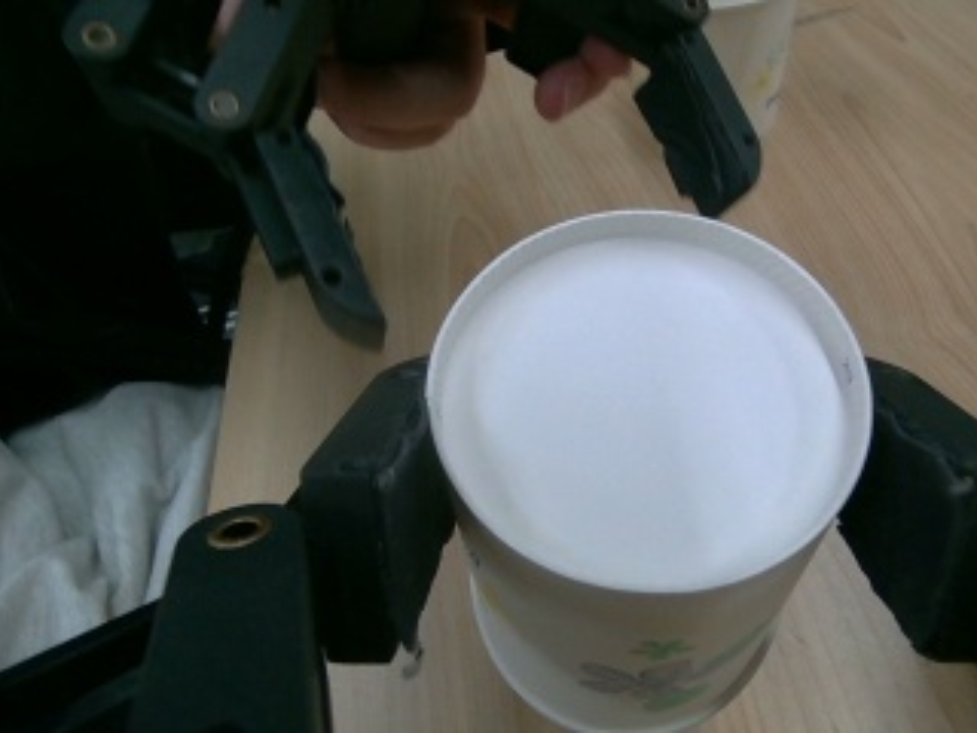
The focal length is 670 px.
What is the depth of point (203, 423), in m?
0.320
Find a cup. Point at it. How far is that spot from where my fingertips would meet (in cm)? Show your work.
Where the fingertips would meet: at (637, 404), depth ≈ 11.2 cm
Cup: at (645, 389), depth ≈ 8.0 cm
Ahead = object depth - fingertip depth = 8.0 - 11.2 = -3.2 cm
Right of the fingertips ≈ -0.2 cm
Down from the fingertips ≈ -0.4 cm
Straight-line distance = sqrt(ahead^2 + right^2 + down^2) = sqrt((-3.2)^2 + (-0.2)^2 + (-0.4)^2) = 3.2 cm
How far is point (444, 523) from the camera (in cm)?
8.5
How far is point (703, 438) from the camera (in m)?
0.076
